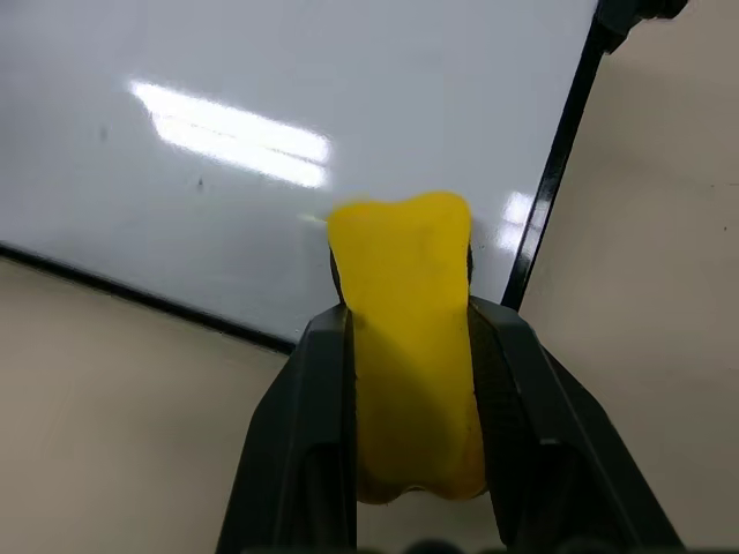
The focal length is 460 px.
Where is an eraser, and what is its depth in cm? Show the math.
Location: (409, 334)
Endpoints: (397, 202), (414, 488)
Size in the image = √((414 - 397)² + (488 - 202)²) = 287 px
Real size ≈ 6.0 cm
Distance = focal length × real size / size in the image = 460 × 6.0 / 287 = 9.6 cm
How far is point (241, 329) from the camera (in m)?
0.120
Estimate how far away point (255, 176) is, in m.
0.124
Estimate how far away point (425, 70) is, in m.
0.124
